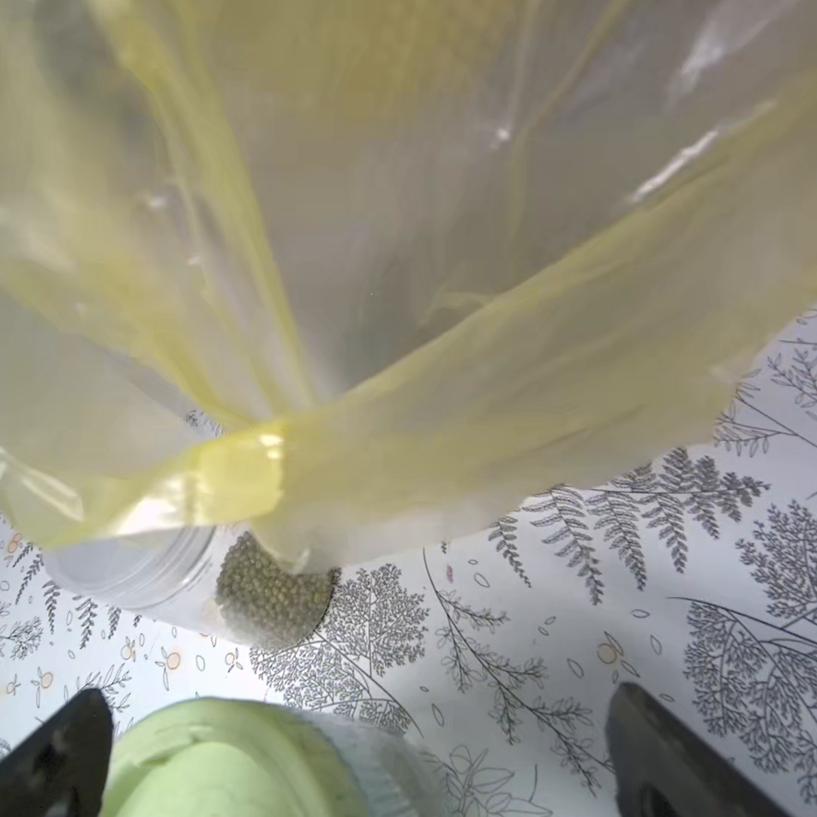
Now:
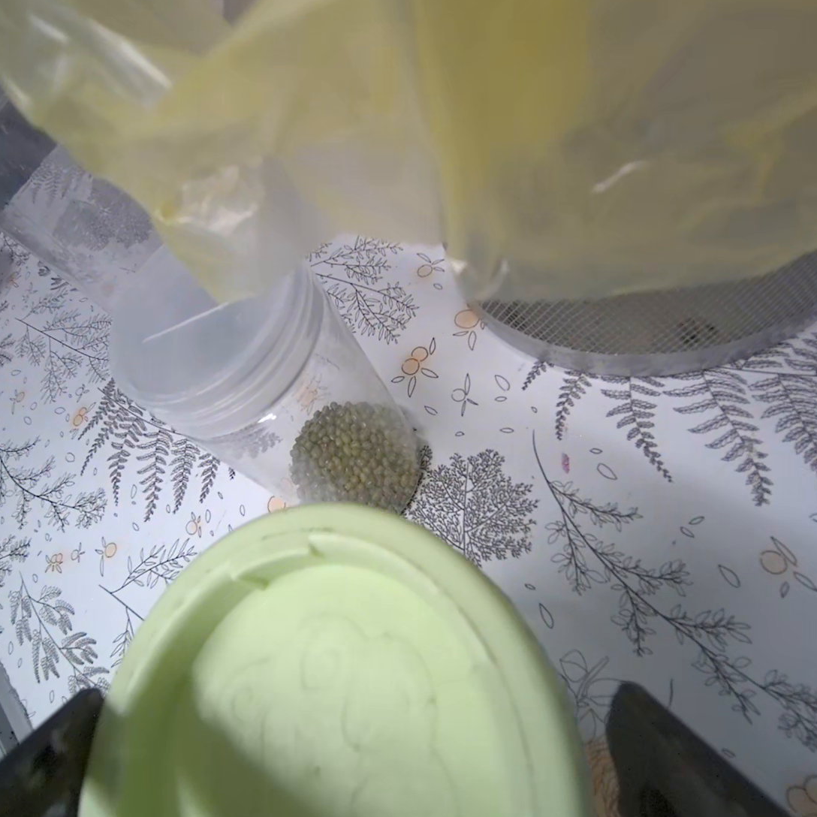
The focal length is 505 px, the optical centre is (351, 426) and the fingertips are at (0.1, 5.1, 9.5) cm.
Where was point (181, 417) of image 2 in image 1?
[104, 597]
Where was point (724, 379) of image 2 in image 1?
[566, 496]
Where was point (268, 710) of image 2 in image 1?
out of view
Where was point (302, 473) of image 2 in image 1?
[225, 601]
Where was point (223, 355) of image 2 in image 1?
[138, 553]
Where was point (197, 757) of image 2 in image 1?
out of view
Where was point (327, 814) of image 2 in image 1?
out of view
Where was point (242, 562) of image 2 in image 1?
[142, 752]
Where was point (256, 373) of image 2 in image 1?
[169, 557]
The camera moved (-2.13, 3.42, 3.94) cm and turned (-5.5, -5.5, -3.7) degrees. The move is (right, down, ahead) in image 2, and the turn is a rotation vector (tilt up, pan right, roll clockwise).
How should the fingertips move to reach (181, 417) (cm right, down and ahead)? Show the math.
Same point in image 1: (104, 597)
Lens distortion: small, but non-square pixels can throw off triangulation
Estimated depth ~ 14.1 cm
Right of the camera = (x - centre x) * depth / focal length = (181 - 351) * 14.1 / 505 = -4.7 cm
Down from the camera = (y - centre y) * depth / focal length = (417 - 426) * 14.1 / 505 = -0.3 cm
From the fingertips = (right, down, depth) - fingertips = (-4.7, -0.3, 14.1) - (0.1, 5.1, 9.5) = (-4.8, -5.4, 4.6) cm
Would closing now pinch that exact spot? no
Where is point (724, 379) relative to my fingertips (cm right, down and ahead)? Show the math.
Same point in image 1: (566, 496)
Lens distortion: small
Without the rotation = (566, 496) rotated by (5.5, 5.5, 3.7) degrees = (620, 465)
Disparity in x = 620 - 724 = -104 px
Pixels from centre = 620 - 351 = 269 px
Depth = (focal length * move right - pixels from centre * move ahead) / disparity = (505 * (-2.13) - 269 * 3.94) / (-104) = (-1075.65 - 1059.86) / (-104) = -2135.51 / (-104) = 20.5 cm
Right of the camera = (x - centre x) * depth / focal length = (724 - 351) * 20.5 / 505 = 15.1 cm
Down from the camera = (y - centre y) * depth / focal length = (379 - 426) * 20.5 / 505 = -1.9 cm
From the fingertips = (right, down, depth) - fingertips = (15.1, -1.9, 20.5) - (0.1, 5.1, 9.5) = (15.0, -7.0, 11.0) cm
Would closing now pinch that exact spot? no
